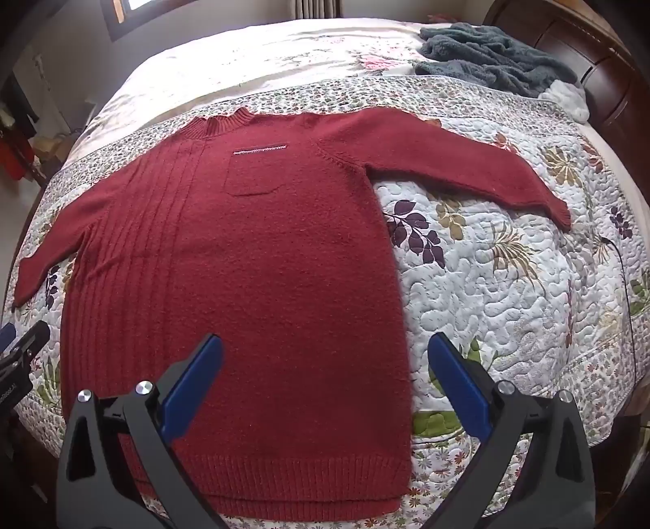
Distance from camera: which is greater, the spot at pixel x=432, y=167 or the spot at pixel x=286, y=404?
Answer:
The spot at pixel x=432, y=167.
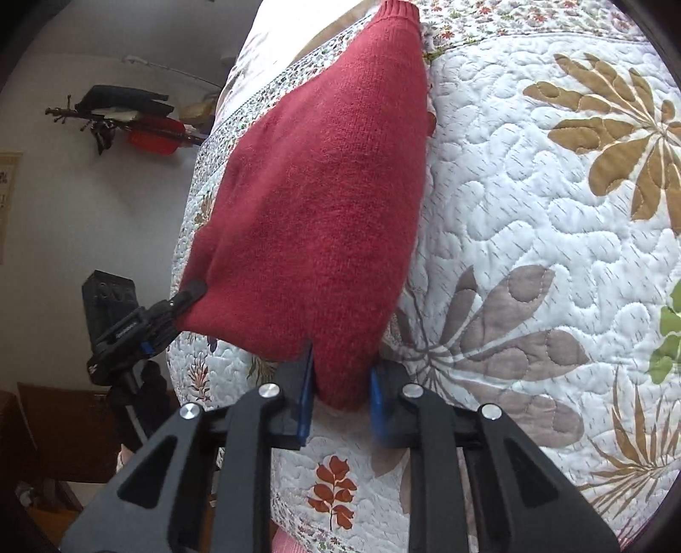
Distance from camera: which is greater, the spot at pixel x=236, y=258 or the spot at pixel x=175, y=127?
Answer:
The spot at pixel x=175, y=127.
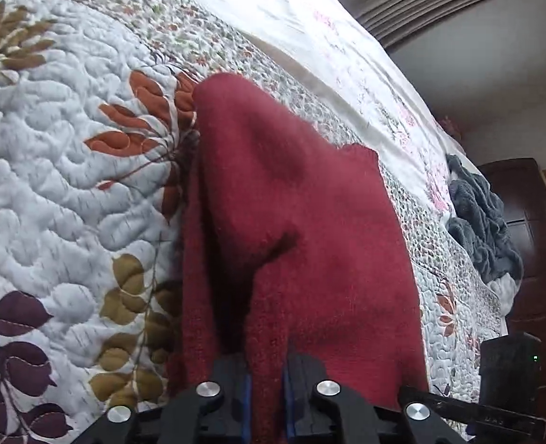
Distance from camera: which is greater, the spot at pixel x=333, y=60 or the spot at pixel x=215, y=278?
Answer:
The spot at pixel x=333, y=60.
